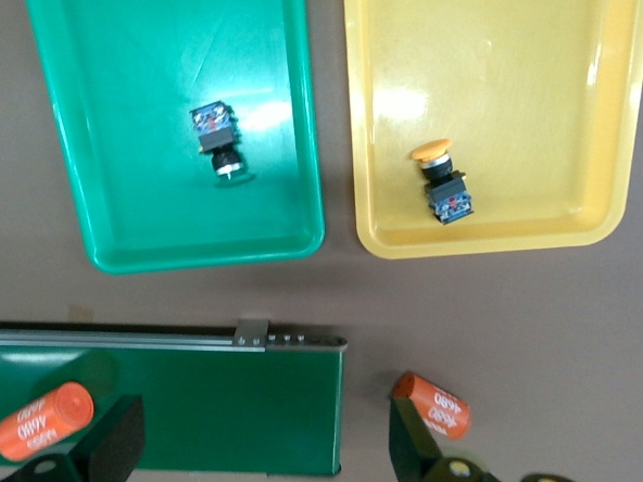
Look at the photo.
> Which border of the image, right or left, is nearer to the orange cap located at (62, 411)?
left
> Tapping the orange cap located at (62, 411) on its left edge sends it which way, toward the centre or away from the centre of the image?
toward the centre
